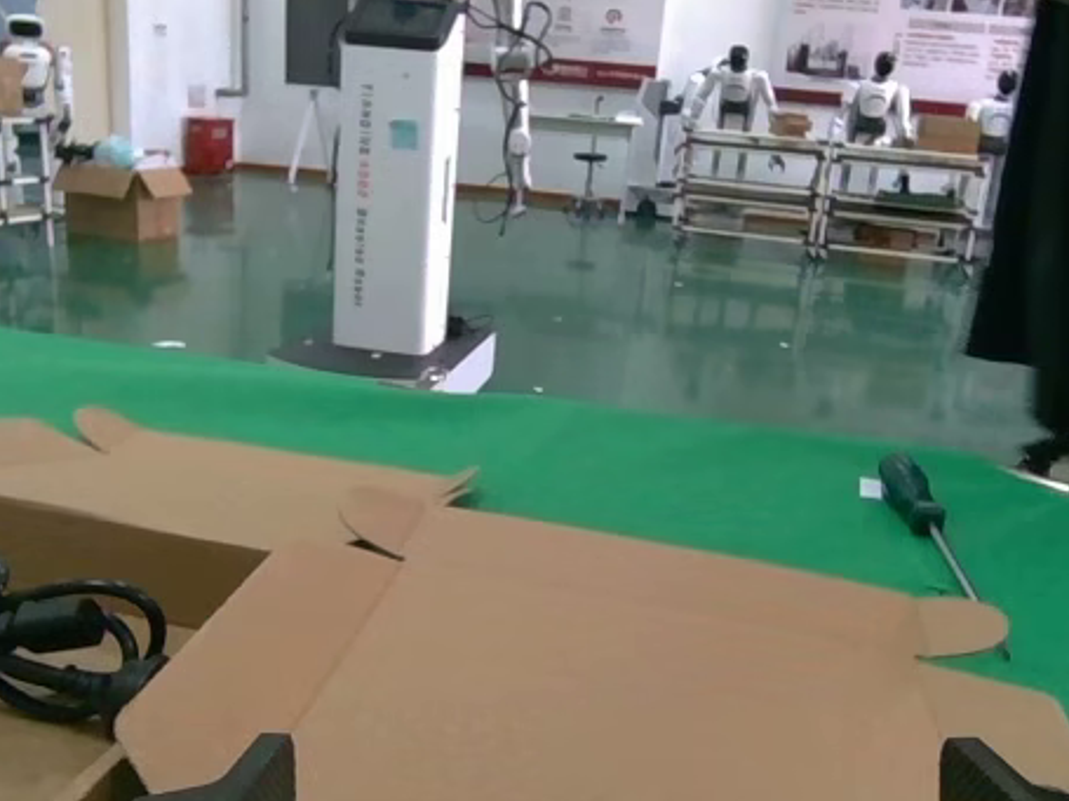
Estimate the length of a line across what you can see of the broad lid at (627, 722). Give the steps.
True size: about 35.4 cm
Endpoints: (120, 722), (1067, 722)
Apparent size = 1067 - 120 = 947 px
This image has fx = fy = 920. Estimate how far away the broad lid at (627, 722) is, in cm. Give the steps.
Distance from the camera = focal length * true size / apparent size = 920 * 35.4 / 947 = 34.4 cm
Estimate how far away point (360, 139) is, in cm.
245.3
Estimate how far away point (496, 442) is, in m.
0.73
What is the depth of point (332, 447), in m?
0.70
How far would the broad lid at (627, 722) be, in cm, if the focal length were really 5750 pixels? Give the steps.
Distance from the camera = focal length * true size / apparent size = 5750 * 35.4 / 947 = 214.9 cm
